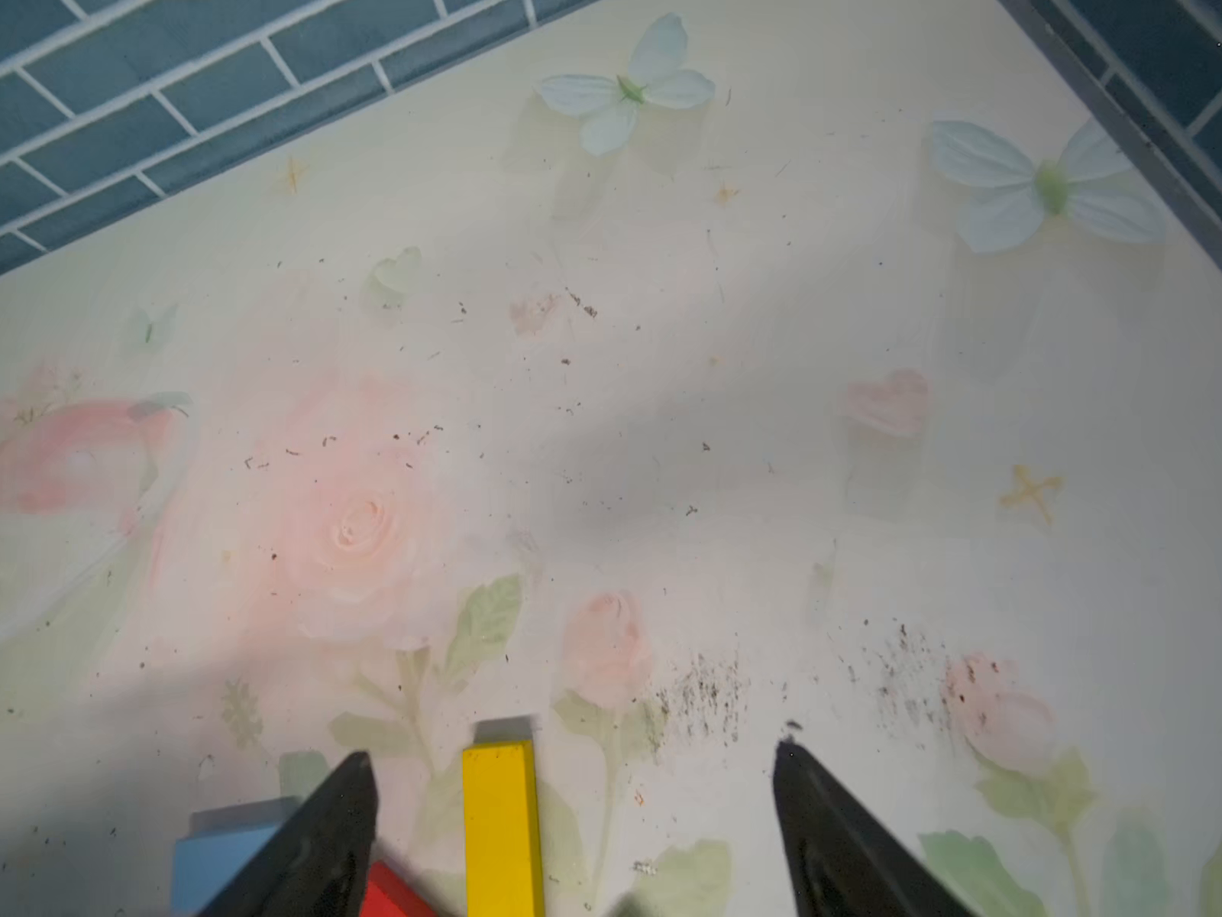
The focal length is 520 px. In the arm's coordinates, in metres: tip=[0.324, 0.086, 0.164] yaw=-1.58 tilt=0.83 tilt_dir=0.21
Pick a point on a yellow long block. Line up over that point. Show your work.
Yellow long block: at (501, 804)
Going straight down, the gripper lands at: (637, 706)
Error right in the image ≈ -0.059 m
Error up in the image ≈ -0.037 m
Image right, in the arm's axes = (cos(yaw), sin(yaw)) = (cos(-1.58), sin(-1.58)) = (-0.009, -1.000)
Image up, in the arm's axes = (-sin(yaw), cos(yaw)) = (1.000, -0.009)
Move = error right × image right + error up × image up = -0.059 × (-0.009, -1.000) + (-0.037) × (1.000, -0.009) = (-0.036, 0.059) m
New position = tip + move = (0.324, 0.086) + (-0.036, 0.059) = (0.288, 0.145) m
Distance to move = √((-0.036)² + 0.059²) = 0.069 m
Lined up before the move (within 0.02 m)? 0.069 ≥ 0.02, so no
